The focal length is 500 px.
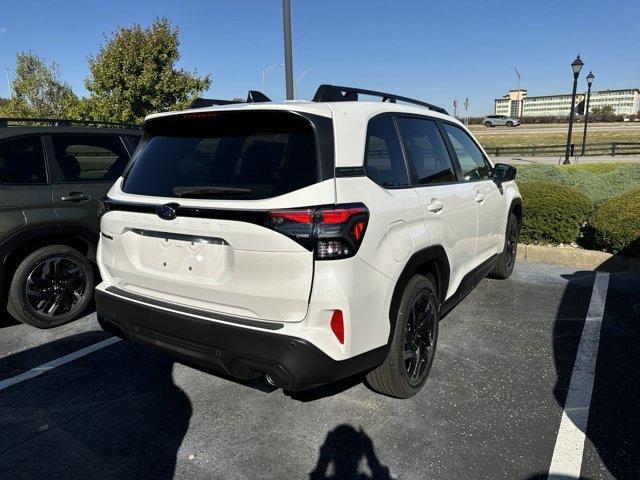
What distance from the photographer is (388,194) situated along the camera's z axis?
108 inches

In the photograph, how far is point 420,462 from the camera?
2611 mm

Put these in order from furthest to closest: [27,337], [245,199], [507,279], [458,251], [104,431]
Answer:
[507,279] → [27,337] → [458,251] → [104,431] → [245,199]

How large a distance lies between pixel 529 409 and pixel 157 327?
2.28 meters

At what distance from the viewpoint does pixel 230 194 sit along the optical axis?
8.23 ft

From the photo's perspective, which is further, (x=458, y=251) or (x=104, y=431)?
(x=458, y=251)

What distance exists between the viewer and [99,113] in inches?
789

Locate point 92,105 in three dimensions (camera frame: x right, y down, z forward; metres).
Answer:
(-9.26, -5.47, 20.45)

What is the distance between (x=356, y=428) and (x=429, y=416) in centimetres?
46

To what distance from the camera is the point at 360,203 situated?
246cm

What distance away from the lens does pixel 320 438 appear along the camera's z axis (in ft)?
9.27

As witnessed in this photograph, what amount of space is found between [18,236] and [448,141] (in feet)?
11.7

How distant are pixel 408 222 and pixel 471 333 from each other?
74.2 inches

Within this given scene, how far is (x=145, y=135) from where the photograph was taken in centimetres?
323

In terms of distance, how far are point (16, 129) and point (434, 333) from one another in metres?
3.87

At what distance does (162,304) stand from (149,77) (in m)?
19.2

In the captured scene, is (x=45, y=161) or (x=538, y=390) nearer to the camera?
(x=538, y=390)

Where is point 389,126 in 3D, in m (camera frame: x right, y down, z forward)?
(0.43, -0.70, 3.08)

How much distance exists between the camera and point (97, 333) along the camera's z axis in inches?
173

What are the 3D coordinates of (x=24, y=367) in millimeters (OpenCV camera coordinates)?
(-2222, 959, 3779)

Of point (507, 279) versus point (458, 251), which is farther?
point (507, 279)

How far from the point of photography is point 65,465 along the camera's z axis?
2627 mm

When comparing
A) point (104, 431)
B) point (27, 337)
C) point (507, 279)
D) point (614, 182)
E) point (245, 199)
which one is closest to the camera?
point (245, 199)
